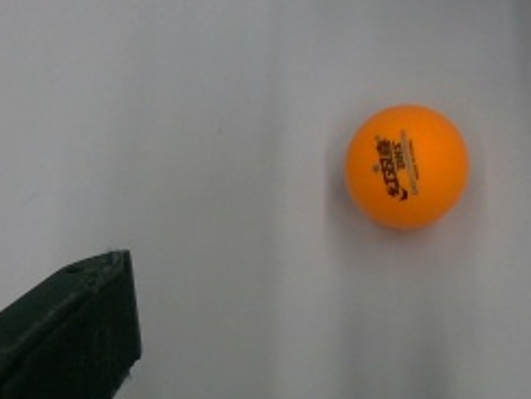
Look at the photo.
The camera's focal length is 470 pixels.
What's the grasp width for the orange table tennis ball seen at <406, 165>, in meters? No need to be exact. About 0.04 meters
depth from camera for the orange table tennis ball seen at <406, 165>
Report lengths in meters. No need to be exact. About 0.14 meters
